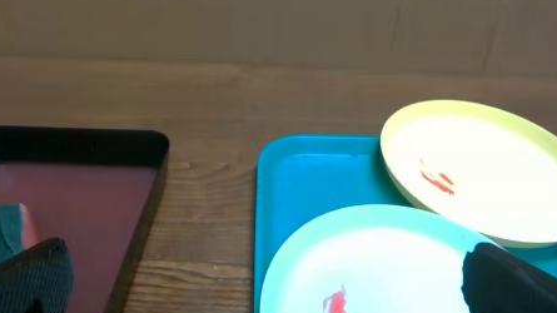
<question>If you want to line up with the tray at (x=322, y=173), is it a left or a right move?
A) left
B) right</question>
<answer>B</answer>
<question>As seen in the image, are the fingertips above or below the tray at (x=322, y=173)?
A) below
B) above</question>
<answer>A</answer>
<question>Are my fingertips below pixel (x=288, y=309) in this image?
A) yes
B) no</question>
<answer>B</answer>
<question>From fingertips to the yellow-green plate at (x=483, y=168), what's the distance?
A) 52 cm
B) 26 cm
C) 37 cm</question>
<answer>C</answer>
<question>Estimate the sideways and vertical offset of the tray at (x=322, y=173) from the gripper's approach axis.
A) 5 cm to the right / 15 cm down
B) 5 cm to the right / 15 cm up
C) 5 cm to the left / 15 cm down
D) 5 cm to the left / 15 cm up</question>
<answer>A</answer>
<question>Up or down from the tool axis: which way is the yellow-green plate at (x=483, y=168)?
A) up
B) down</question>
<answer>B</answer>
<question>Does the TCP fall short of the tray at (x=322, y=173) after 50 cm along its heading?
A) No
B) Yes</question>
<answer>A</answer>
